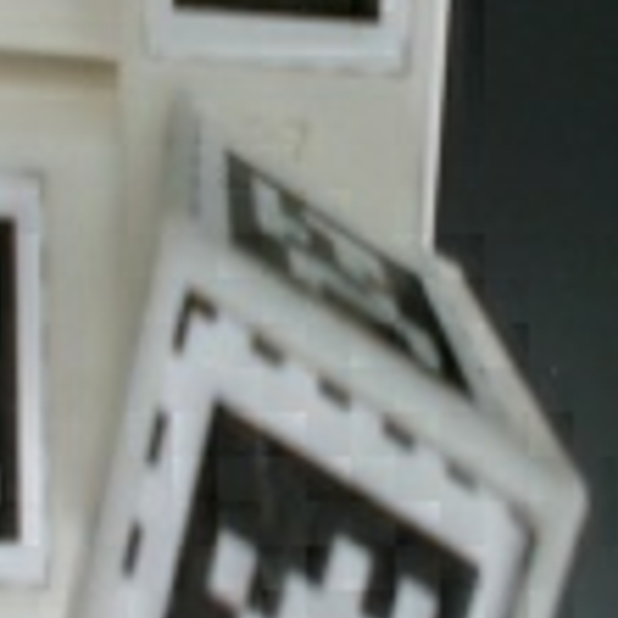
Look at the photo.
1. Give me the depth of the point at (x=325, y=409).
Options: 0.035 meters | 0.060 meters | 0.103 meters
0.060 meters
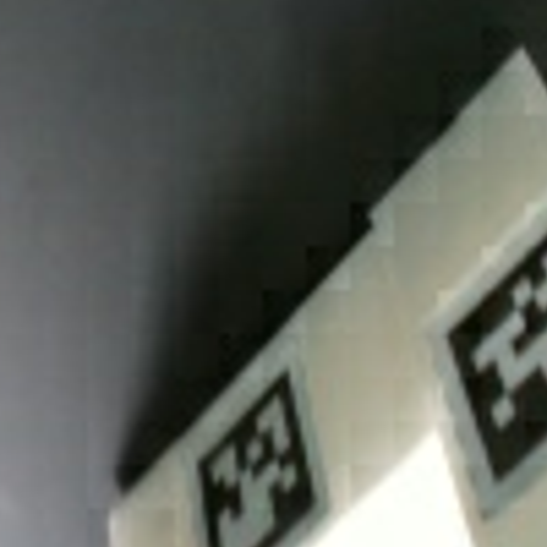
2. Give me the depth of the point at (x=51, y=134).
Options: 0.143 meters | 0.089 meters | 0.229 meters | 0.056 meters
0.143 meters
